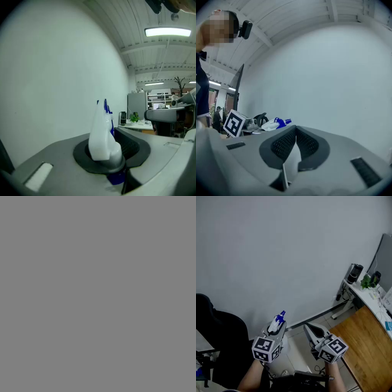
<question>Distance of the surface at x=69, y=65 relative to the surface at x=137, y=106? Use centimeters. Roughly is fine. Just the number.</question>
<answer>158</answer>
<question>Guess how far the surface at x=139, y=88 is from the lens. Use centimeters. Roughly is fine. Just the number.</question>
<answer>330</answer>
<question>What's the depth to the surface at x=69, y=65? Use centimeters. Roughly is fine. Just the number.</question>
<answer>36</answer>
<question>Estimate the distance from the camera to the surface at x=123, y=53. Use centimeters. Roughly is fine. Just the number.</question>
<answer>137</answer>
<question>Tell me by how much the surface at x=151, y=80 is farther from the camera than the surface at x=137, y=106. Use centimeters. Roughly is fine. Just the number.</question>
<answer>139</answer>
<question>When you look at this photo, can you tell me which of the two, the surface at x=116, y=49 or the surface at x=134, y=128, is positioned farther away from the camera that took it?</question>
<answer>surface at x=116, y=49</answer>
